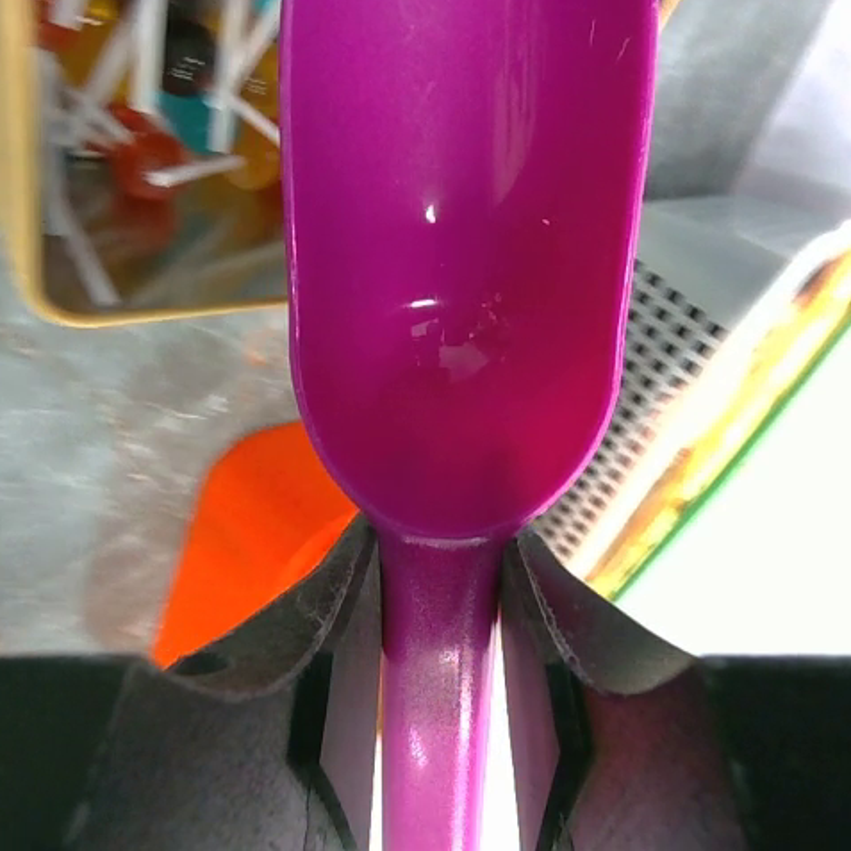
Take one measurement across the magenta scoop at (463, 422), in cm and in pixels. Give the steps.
Actual span ≈ 5.3 cm
Endpoints: (304, 422), (607, 422)
Span in the image = 607 - 304 = 303 px
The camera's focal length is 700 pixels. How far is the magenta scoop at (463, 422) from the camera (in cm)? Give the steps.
Distance from the camera = focal length × actual span / span in the image = 700 × 5.3 / 303 = 12.2 cm
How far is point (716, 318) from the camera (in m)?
0.309
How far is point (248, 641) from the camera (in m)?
0.080
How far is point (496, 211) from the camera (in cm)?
11.9
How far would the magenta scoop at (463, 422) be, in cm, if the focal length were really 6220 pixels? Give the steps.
Distance from the camera = focal length × actual span / span in the image = 6220 × 5.3 / 303 = 108.8 cm
